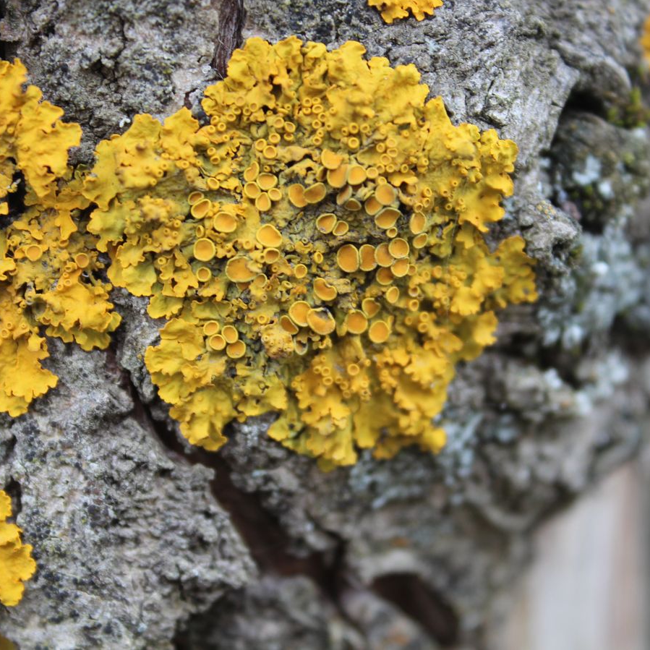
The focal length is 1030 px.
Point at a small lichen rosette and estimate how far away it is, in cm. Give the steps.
Location: (309, 250)
Endpoints: (137, 116), (455, 362)
Size in pixels = √((455 - 137)² + (362 - 116)²) = 402 px
Physical size ≈ 4.2 cm
Depth = focal length · physical size / size in pixels = 1030 · 4.2 / 402 = 10.8 cm
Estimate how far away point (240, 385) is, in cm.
10.9
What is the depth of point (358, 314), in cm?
10.9
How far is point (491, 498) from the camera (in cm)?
13.1
